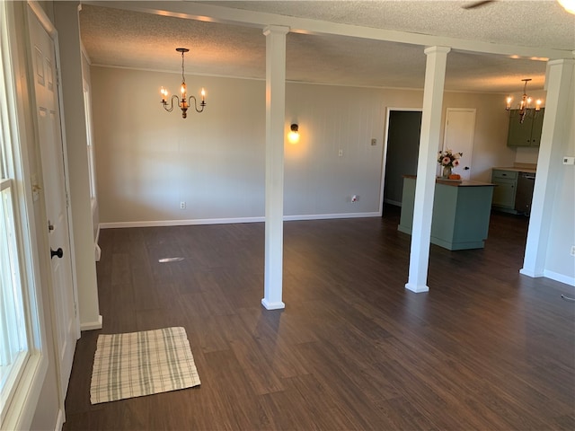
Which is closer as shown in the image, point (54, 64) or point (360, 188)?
point (54, 64)

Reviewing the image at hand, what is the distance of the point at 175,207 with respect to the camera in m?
6.66

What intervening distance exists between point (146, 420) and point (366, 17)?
3091mm

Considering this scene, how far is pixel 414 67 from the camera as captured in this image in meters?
5.52

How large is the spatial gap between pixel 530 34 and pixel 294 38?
6.89 feet

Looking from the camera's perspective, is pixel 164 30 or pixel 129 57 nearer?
pixel 164 30

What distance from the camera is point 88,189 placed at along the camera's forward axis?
3.01 metres

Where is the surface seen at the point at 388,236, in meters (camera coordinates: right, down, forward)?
(1.58, 0.33, 6.39)

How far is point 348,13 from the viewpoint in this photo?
3.06 metres

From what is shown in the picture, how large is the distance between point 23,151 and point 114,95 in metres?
4.94

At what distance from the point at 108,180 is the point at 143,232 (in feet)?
3.16

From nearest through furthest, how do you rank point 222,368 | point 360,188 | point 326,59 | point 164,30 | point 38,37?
1. point 38,37
2. point 222,368
3. point 164,30
4. point 326,59
5. point 360,188

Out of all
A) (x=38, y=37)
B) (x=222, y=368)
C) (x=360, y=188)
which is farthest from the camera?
(x=360, y=188)

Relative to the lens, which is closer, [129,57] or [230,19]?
[230,19]

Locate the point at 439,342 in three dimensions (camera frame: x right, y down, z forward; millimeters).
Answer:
(1140, 951, 3049)

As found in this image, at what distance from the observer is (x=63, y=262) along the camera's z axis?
262cm

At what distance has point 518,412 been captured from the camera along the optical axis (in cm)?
227

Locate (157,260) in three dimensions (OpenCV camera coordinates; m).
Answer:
(-1.54, 0.54, 4.82)

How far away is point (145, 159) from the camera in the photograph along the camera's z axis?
250 inches

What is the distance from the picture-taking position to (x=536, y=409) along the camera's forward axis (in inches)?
90.7

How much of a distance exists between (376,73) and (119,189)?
4264 mm

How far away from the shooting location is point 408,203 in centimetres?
660

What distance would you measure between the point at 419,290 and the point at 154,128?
4573mm
